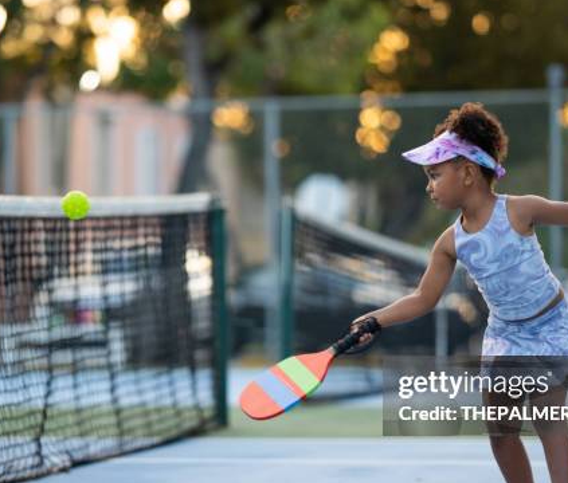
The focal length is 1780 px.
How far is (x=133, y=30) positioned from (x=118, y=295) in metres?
16.7

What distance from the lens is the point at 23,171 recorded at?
61.6 feet

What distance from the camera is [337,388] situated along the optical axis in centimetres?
1479

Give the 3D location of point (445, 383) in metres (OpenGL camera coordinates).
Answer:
(0.79, -0.69, -8.70)

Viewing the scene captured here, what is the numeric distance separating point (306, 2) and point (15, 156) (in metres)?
5.60

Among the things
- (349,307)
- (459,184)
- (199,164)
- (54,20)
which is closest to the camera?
(459,184)

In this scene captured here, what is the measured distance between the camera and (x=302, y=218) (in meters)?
14.0

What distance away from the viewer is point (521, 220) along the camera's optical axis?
6.59 m

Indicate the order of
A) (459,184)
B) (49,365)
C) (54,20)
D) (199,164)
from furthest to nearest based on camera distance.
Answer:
(54,20), (199,164), (49,365), (459,184)

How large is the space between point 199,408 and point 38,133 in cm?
786

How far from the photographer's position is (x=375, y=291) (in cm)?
1597

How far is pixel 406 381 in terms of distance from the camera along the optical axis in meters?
8.80

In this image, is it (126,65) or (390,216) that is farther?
(126,65)

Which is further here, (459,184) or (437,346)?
(437,346)

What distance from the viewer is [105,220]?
11.9 m

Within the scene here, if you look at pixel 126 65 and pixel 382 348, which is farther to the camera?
pixel 126 65

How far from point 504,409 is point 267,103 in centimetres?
1151

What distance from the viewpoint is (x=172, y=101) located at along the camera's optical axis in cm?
3519

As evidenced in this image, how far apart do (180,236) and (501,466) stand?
564 centimetres

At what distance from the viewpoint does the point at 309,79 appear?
122ft

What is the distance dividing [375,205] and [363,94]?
87.2 ft

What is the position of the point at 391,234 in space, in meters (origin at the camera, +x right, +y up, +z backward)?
(1.09, 0.07, -17.96)

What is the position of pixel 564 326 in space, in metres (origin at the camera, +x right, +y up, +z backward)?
(1.04, -0.32, -6.59)
